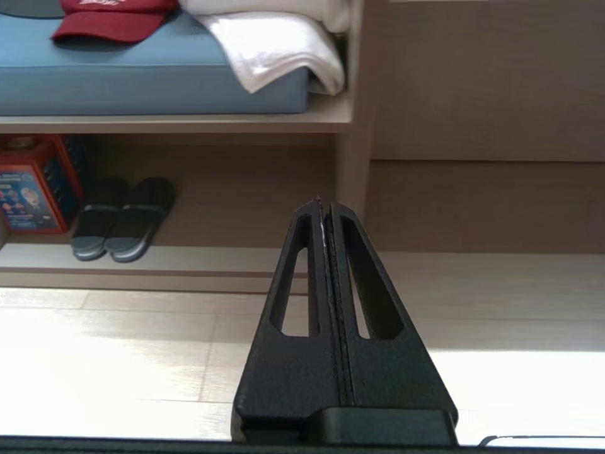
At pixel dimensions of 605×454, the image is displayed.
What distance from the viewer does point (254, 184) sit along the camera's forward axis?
3.594 feet

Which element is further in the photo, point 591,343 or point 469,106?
point 469,106

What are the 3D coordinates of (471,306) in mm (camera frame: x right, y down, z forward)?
(369, 173, 906)

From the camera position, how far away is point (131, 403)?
747 mm

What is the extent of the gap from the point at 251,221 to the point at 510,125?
0.80 m

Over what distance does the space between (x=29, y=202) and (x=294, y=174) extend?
0.64m

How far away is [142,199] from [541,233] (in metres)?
1.01

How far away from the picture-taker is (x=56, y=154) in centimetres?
92.9

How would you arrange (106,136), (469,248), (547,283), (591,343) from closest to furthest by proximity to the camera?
(591,343), (547,283), (469,248), (106,136)

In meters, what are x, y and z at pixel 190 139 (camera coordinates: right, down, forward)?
(-0.336, -0.261, 1.217)

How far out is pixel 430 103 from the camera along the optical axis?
117.0cm

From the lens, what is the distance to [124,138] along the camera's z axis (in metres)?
1.22

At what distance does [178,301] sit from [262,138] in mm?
549

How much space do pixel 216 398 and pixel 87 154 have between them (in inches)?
31.15

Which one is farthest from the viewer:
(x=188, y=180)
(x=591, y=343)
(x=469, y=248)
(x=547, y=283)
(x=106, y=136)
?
(x=106, y=136)

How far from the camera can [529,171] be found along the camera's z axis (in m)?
1.23

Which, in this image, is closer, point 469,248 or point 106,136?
point 469,248

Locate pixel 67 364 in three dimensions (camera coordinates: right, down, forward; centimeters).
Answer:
(-47.2, 27.6, 80.1)

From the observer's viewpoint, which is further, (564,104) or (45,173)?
(564,104)

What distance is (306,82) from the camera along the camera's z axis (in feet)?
2.07

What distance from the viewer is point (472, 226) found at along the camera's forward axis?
1.08 m

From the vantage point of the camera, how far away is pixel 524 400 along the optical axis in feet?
2.49

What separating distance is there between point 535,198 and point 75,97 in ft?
3.71
